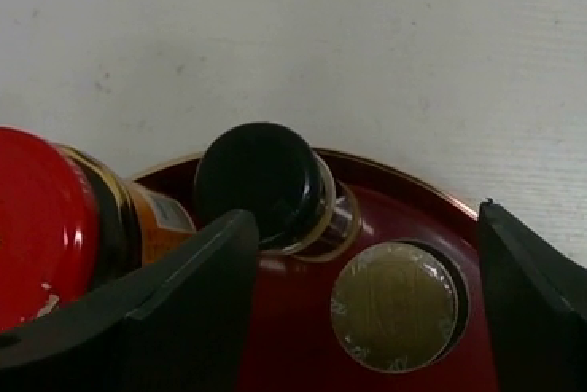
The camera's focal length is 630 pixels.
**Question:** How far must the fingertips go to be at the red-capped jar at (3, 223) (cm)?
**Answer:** 9.9

